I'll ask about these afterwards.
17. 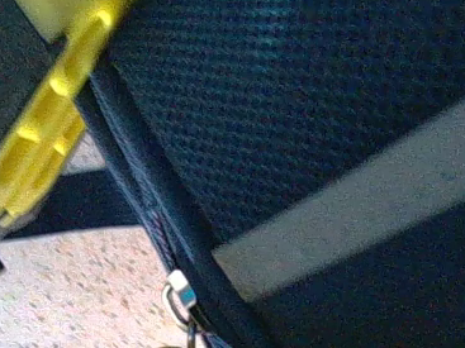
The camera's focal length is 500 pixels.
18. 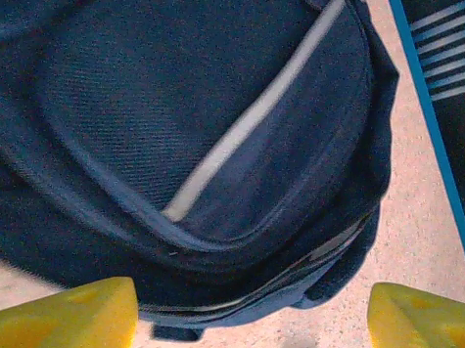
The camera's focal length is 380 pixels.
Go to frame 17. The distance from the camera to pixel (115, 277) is 202 mm.
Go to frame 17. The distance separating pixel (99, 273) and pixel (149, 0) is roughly 143 mm.
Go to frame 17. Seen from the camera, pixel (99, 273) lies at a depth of 204 mm.
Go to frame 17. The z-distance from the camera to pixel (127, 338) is 203 mm.
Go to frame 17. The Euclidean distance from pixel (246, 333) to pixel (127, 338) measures 133 mm.
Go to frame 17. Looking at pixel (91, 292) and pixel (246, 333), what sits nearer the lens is pixel (246, 333).
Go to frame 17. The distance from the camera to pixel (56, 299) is 214 mm.
